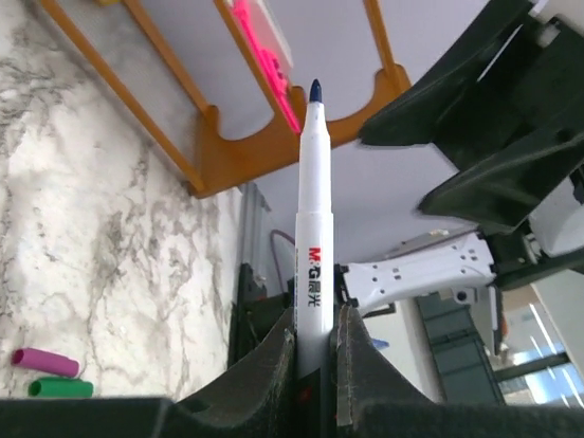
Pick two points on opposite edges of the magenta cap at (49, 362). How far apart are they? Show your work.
Real size ≈ 4.0 cm
Endpoints: (13, 354), (78, 369)
Apparent size = √((78 - 13)² + (369 - 354)²) = 67 px
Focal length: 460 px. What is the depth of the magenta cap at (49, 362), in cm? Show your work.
Distance from the camera = focal length · real size / apparent size = 460 · 4.0 / 67 = 27.5 cm
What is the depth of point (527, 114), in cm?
26.3
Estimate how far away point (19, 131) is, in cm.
34.3
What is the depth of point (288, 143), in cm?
57.2
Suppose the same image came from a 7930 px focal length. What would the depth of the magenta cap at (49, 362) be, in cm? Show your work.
Distance from the camera = focal length · real size / apparent size = 7930 · 4.0 / 67 = 473.4 cm
